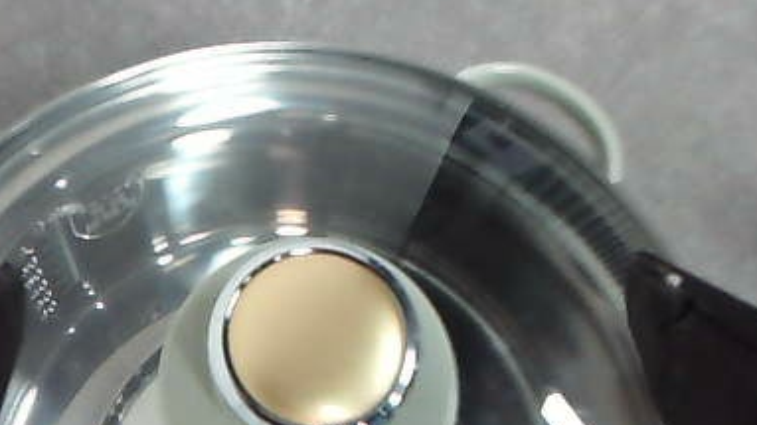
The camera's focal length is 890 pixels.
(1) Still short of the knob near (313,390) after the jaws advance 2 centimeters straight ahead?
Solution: yes
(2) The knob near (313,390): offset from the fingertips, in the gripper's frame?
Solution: left by 0.3 centimeters, down by 5.3 centimeters, forward by 4.4 centimeters
